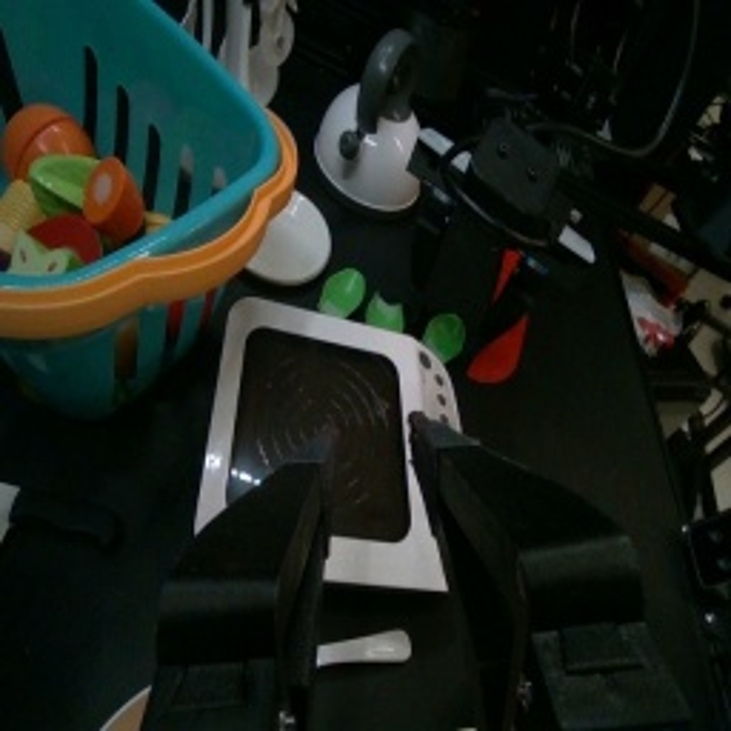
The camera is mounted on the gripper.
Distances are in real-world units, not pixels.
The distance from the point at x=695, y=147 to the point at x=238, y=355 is 72.7 centimetres.
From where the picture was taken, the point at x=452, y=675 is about 25.7 centimetres away.
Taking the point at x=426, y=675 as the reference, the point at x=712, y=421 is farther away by 76.8 centimetres.
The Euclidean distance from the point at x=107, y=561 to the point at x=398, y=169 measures 32.4 centimetres.
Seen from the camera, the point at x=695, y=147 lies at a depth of 66.0 centimetres.
